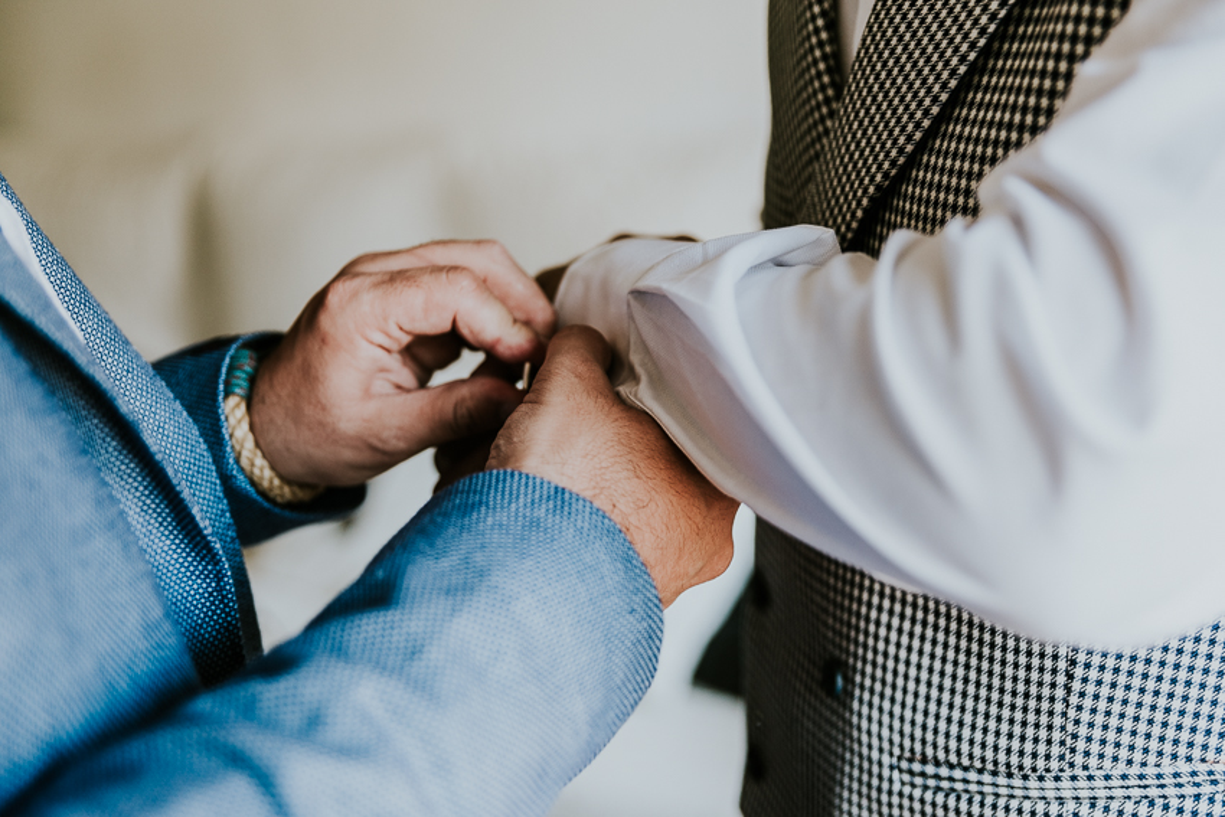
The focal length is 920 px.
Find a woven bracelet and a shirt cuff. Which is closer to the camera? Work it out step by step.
Woven bracelet: at (247, 438), depth ≈ 46.8 cm
Shirt cuff: at (610, 287), depth ≈ 38.1 cm
Compare the depths: 38.1 < 46.8
Closer to the camera: shirt cuff
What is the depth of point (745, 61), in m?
0.611
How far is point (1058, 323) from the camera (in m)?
0.237
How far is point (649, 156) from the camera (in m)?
0.633
